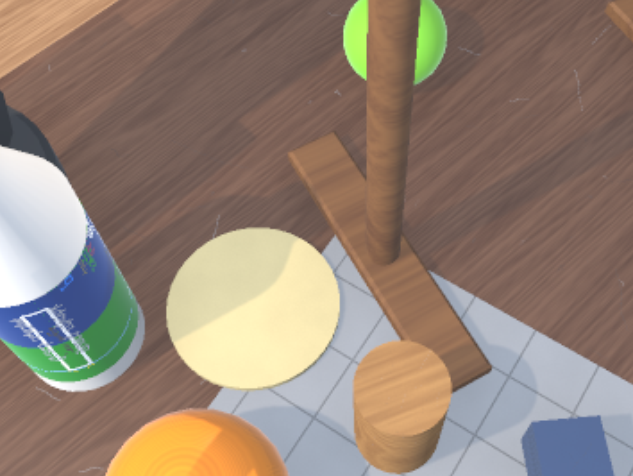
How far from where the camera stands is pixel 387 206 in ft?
1.264

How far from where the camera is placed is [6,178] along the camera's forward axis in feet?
1.009

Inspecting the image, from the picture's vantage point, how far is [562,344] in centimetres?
42.8

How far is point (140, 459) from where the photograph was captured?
34.1cm

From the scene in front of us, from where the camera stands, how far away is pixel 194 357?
42.9cm

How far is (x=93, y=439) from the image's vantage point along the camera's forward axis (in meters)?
0.418

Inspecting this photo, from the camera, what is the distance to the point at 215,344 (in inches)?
17.00

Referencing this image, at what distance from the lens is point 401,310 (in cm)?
42.7

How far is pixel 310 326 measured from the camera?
0.434 meters

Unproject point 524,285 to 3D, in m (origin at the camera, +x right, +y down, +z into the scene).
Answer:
(0.109, 0.025, 0.445)
